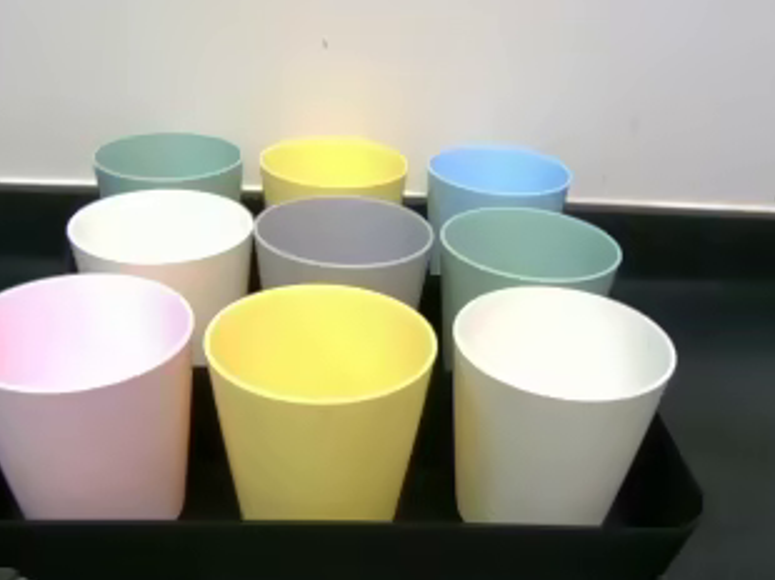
How broad is the cream cup at (558, 403)? I need it in inches. Number only.
2.6
What's the camera's distance to the black tray? I need it in inches. Number only.
10.5
So how far away from us is the cream cup at (558, 403) in this picture? I need it in inches. Number only.
9.7
How much distance separates the camera from the pink cup at (76, 396)? I need it in inches. Number only.
9.4
How far is the pink cup at (76, 396) from the cream cup at (558, 403)? I need it in inches. Number only.
5.7
